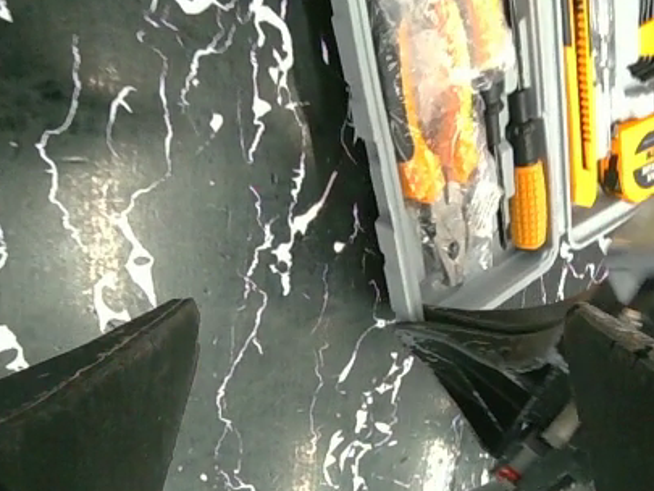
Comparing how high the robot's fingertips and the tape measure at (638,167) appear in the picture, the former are lower.
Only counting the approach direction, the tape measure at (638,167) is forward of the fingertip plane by 8.6 inches.
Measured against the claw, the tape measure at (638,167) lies right.
